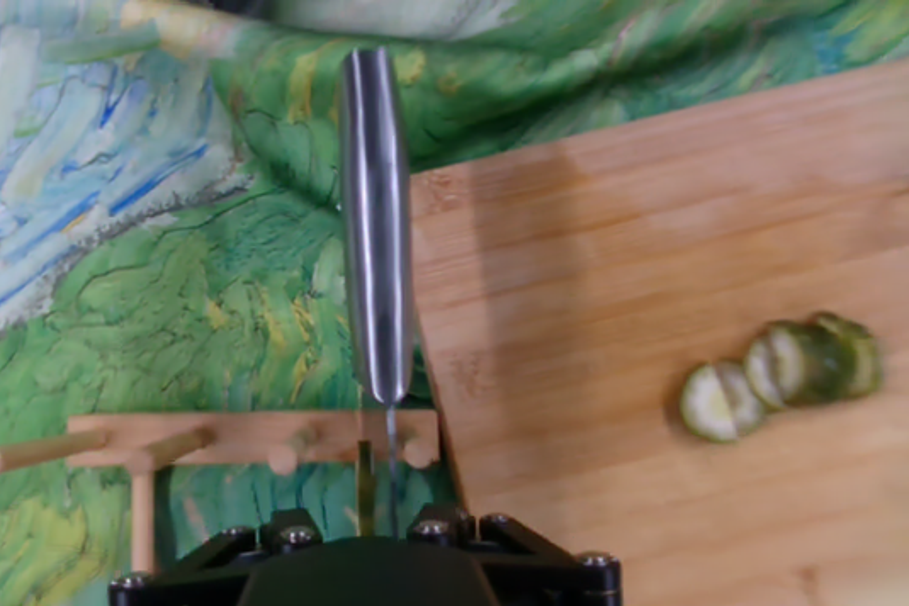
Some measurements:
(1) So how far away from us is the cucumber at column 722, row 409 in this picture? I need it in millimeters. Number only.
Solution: 313
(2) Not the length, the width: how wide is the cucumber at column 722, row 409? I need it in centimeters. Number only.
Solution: 3
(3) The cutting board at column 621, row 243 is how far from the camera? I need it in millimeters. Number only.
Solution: 323
